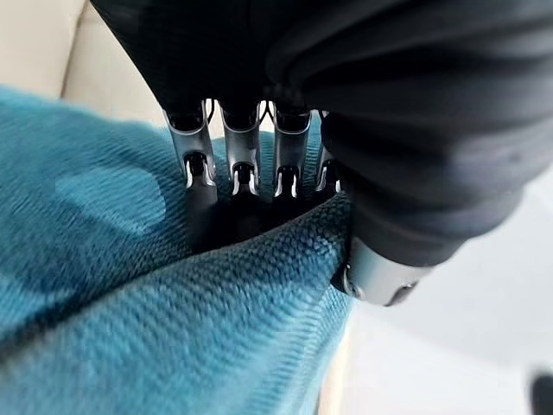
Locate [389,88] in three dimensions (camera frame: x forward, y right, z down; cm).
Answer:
(5.0, 2.0, -2.5)

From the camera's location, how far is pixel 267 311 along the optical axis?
2.94 inches

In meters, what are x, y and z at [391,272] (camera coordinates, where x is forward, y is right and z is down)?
(0.080, 0.032, 0.015)

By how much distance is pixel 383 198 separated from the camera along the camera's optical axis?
0.07 metres

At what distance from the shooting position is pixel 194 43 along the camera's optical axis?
7.0cm

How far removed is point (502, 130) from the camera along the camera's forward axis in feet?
0.15

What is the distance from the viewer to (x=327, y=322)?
9.2cm

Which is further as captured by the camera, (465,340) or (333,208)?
(465,340)

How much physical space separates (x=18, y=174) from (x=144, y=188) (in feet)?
0.14

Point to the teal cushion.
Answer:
(173,303)

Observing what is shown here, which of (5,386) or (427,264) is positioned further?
(427,264)

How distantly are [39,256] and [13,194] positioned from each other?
2.9cm

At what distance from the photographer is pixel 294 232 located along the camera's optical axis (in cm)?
8.1

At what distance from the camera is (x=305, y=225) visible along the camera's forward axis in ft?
0.27

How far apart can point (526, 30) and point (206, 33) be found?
0.06 m

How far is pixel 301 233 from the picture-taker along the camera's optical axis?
0.266 feet

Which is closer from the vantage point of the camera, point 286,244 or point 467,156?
point 467,156

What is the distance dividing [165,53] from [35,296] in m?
0.07
